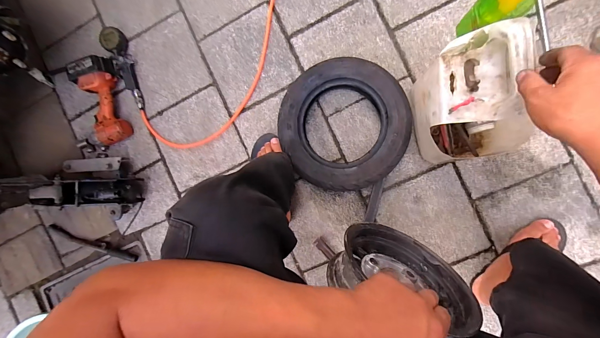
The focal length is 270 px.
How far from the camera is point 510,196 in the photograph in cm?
70.4

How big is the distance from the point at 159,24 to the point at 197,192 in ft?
2.415

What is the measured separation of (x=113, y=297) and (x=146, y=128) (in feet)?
2.384

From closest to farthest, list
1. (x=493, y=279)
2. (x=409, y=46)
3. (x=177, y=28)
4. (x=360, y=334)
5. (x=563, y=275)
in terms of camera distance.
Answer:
1. (x=360, y=334)
2. (x=563, y=275)
3. (x=493, y=279)
4. (x=409, y=46)
5. (x=177, y=28)

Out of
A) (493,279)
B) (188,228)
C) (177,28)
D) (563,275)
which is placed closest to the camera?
(188,228)

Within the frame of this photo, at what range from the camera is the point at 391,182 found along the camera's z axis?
74.9 cm

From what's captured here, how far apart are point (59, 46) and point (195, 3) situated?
0.433 meters

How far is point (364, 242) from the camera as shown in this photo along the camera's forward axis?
0.505 meters

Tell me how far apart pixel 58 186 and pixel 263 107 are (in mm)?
600

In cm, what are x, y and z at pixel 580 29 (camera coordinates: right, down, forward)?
(68.2, -33.9, 66.7)

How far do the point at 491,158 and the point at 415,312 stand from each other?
58.9cm

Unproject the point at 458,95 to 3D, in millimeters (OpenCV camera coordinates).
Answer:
(279, -130, 481)

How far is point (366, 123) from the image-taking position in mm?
749

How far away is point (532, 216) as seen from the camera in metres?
0.698

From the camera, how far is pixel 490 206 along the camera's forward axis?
0.712 metres

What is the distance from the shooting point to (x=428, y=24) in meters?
0.717

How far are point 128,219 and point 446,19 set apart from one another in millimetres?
1061

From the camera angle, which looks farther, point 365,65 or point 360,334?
point 365,65

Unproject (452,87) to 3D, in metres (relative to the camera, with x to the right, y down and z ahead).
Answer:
(0.270, -0.144, 0.486)

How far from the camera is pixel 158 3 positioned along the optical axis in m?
0.819

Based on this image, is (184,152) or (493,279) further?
(184,152)

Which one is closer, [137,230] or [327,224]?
[327,224]

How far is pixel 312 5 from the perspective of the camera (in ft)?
2.485
